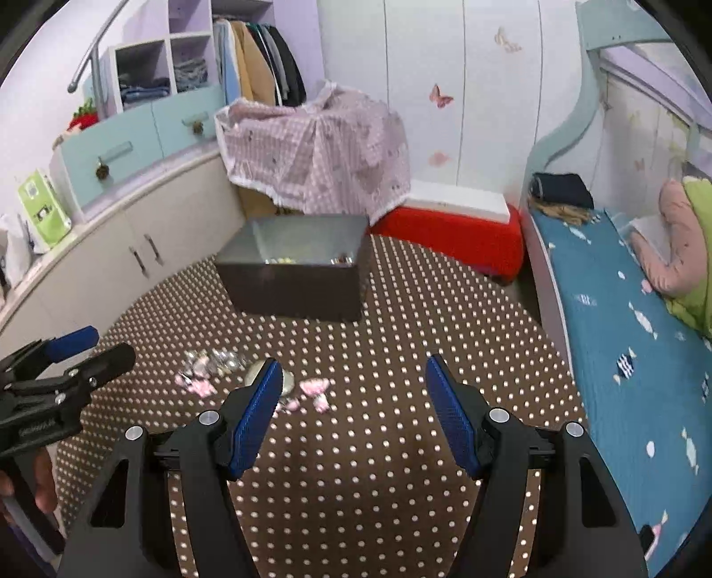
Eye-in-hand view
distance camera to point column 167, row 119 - 27.1 inches
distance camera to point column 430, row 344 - 9.4 inches
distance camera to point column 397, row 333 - 9.9 inches
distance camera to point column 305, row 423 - 7.6 inches
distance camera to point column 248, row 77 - 33.9 inches
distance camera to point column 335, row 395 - 8.2 inches
